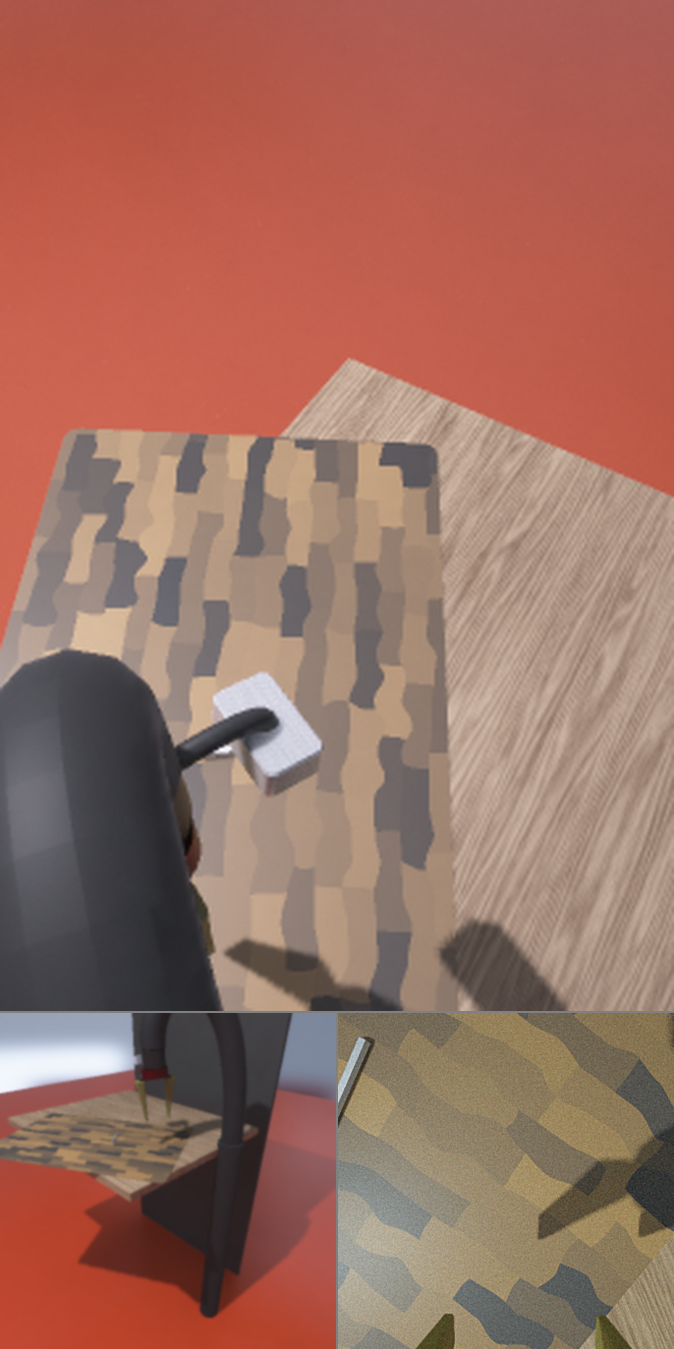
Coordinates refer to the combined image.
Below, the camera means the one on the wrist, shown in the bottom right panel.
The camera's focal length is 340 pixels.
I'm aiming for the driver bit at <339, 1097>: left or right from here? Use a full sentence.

Aligning the TCP with the driver bit at <339, 1097> requires a shift to the left.

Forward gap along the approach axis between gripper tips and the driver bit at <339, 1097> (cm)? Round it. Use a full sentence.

In the pointing direction, the distance still to close between the jaws and the driver bit at <339, 1097> is 8 cm.

